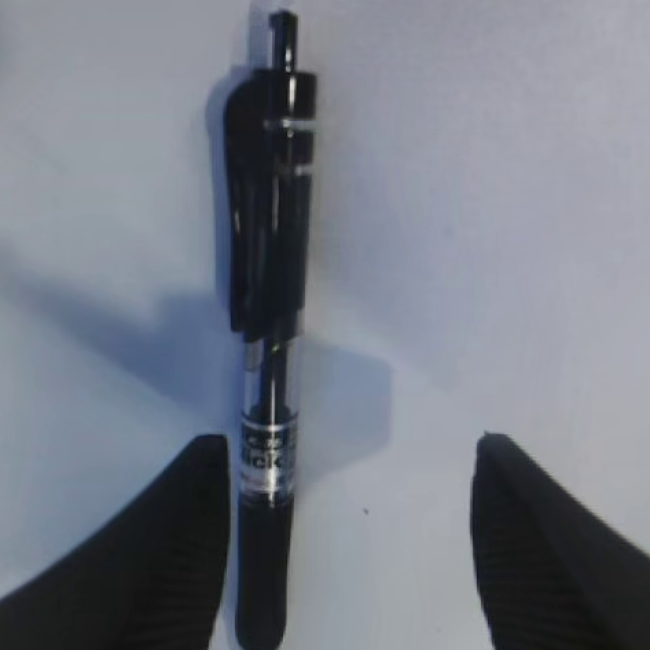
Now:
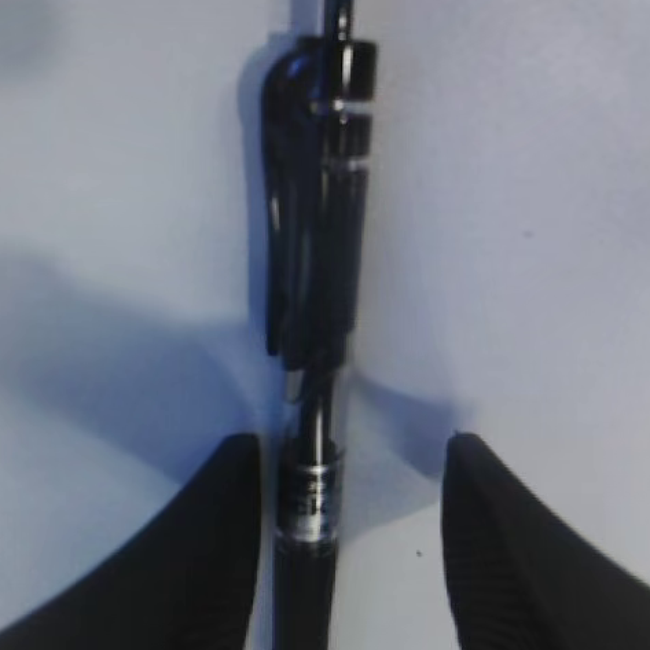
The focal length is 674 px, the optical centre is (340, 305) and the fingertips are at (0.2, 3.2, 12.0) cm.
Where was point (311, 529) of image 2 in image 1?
[268, 481]
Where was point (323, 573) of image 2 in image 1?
[280, 522]
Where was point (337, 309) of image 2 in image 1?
[289, 291]
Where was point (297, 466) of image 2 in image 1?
[255, 425]
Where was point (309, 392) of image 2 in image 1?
[267, 360]
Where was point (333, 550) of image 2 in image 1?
[289, 500]
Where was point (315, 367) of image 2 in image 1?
[271, 340]
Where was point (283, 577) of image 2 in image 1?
[244, 528]
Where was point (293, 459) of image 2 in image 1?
[251, 419]
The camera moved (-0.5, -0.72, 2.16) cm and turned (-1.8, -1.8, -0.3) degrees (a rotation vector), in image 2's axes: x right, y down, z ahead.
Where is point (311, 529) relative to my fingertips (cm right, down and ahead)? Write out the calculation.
Same point in image 1: (268, 481)
Lens distortion: small
With the camera's turn undone = (268, 481) rotated by (1.8, 1.8, 0.3) degrees = (289, 458)
Disparity in y = 458 − 529 = -71 px
Pixels from centre = 458 − 305 = 153 px
Depth = (focal length × move down − pixels from centre × move ahead) / disparity = (674 × (-0.72) − 153 × 2.16) / (-71) = (-485.28 − 330.48) / (-71) = -815.76 / (-71) = 11.5 cm
Right of the camera = (x − centre x) × depth / focal length = (311 − 340) × 11.5 / 674 = -0.5 cm
Down from the camera = (y − centre y) × depth / focal length = (529 − 305) × 11.5 / 674 = 3.8 cm
Offset = (right, down, depth) − fingertips = (-0.5, 3.8, 11.5) − (0.2, 3.2, 12.0) = (-0.7, 0.6, -0.5) cm
If I closed now, would that point be between the fingertips? yes
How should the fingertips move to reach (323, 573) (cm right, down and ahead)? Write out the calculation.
Same point in image 1: (280, 522)
Lens distortion: small
With the camera's turn undone = (280, 522) rotated by (1.8, 1.8, 0.3) degrees = (301, 498)
Disparity in y = 498 − 573 = -75 px
Pixels from centre = 498 − 305 = 193 px
Depth = (focal length × move down − pixels from centre × move ahead) / disparity = (674 × (-0.72) − 193 × 2.16) / (-75) = (-485.28 − 416.88) / (-75) = -902.16 / (-75) = 12.0 cm
Right of the camera = (x − centre x) × depth / focal length = (323 − 340) × 12.0 / 674 = -0.3 cm
Down from the camera = (y − centre y) × depth / focal length = (573 − 305) × 12.0 / 674 = 4.8 cm
Offset = (right, down, depth) − fingertips = (-0.3, 4.8, 12.0) − (0.2, 3.2, 12.0) = (-0.5, 1.6, 0.0) cm
If I closed now, would that point be between the fingertips? maybe
